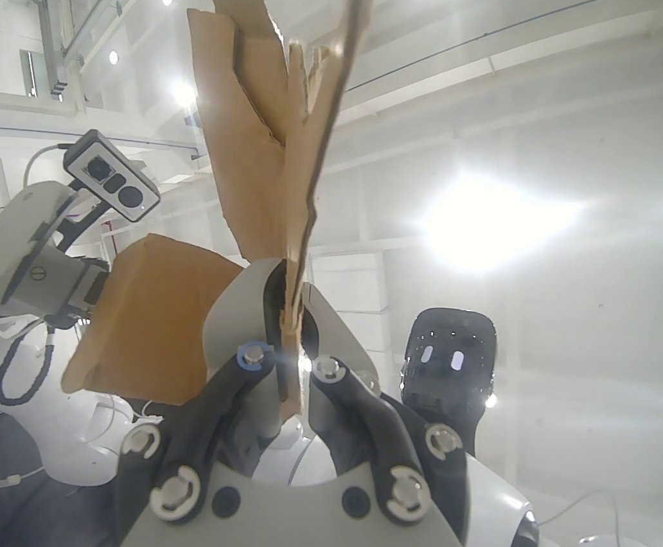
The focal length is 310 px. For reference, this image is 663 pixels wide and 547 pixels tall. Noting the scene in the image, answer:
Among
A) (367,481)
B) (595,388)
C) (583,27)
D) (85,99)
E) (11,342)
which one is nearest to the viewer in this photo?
(367,481)

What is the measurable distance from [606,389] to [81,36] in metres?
8.63

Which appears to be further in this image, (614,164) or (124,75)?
(124,75)

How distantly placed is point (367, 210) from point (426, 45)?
2.35 meters

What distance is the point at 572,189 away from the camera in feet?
12.83

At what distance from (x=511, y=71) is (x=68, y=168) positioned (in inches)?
204.53

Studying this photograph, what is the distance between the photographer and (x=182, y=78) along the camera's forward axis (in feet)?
15.37

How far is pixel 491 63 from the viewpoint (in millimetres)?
4047

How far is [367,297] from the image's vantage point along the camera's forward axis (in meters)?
5.52

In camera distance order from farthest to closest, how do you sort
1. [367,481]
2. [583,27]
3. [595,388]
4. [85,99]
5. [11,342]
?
[85,99] > [595,388] > [583,27] > [11,342] > [367,481]

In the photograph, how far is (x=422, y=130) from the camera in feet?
15.49

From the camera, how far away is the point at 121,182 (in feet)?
0.73

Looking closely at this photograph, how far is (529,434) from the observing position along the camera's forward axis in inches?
170.78

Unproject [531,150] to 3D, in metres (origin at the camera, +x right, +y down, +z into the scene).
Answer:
(2.508, -1.537, 4.088)

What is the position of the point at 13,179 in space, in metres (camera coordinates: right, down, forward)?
(-5.778, -1.758, 4.797)

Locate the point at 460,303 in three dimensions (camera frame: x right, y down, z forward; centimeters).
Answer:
(191.0, 44.4, 475.8)

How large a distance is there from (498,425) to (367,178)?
427.4 centimetres

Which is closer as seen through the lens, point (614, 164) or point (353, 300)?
point (614, 164)

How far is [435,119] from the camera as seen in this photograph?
461.6cm

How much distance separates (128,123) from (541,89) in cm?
613.5

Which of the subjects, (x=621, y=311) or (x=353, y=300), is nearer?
(x=621, y=311)

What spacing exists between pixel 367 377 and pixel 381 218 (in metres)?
5.29

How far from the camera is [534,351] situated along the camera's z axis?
427.7 centimetres
